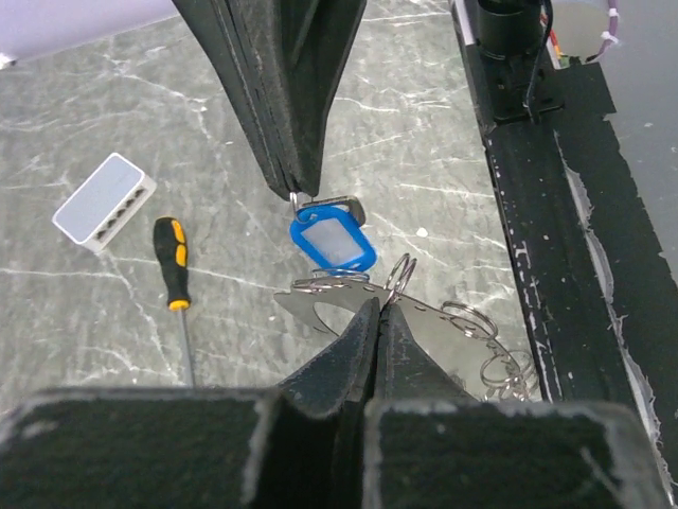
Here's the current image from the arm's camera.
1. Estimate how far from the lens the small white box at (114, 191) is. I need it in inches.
~19.9 in
